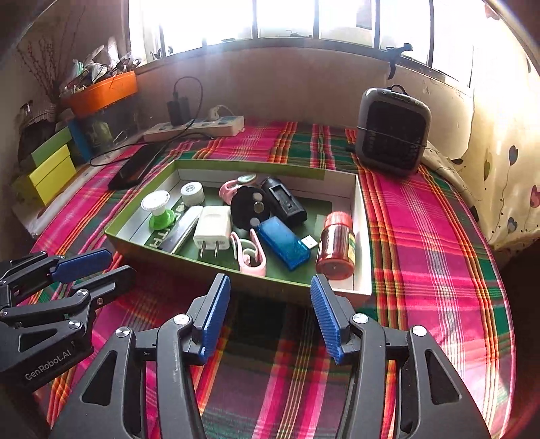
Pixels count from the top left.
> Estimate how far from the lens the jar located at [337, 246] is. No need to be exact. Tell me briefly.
Somewhere near 15 centimeters.
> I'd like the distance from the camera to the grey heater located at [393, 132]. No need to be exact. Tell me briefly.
Close to 25 centimeters.
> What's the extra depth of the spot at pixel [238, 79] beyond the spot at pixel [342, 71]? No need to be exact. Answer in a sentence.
I'd say 7 centimeters.
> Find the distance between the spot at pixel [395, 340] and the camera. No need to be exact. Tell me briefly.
Estimated at 6 centimeters.
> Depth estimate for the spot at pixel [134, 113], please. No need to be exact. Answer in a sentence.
It's about 49 centimeters away.
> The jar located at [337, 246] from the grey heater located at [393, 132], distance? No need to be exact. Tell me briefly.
Roughly 23 centimeters in a straight line.
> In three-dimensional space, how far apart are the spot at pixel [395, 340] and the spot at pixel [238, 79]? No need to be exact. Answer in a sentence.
I'd say 55 centimeters.
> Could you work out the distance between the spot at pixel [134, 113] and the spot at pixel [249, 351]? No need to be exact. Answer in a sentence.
That's roughly 71 centimeters.
